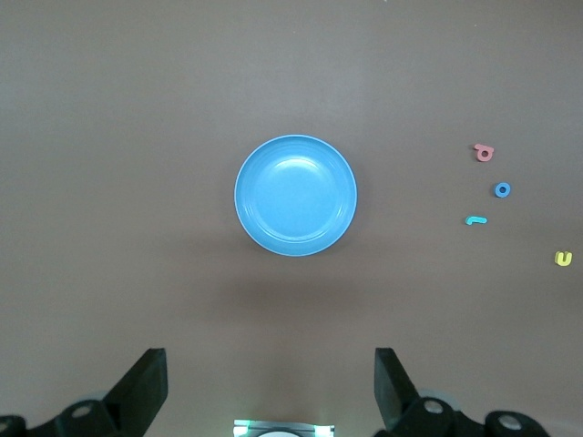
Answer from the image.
Checking: how far is the blue plate at [295, 195] from my camera right now?
1) 959 mm
2) 589 mm
2
Is the spot at pixel [247, 134] less than 1000 mm out from the lens?
1) No
2) Yes
2
What's the depth to the spot at pixel [417, 21]?
1) 544 mm
2) 286 mm
1
Distance from the blue plate at [295, 195] to the spot at pixel [539, 238]?
1) 65 mm
2) 123 mm
3) 230 mm
4) 430 mm
4
The spot at pixel [417, 21] is how far from the spot at pixel [74, 233]?
1) 338 mm
2) 1317 mm
3) 667 mm
4) 171 mm
3
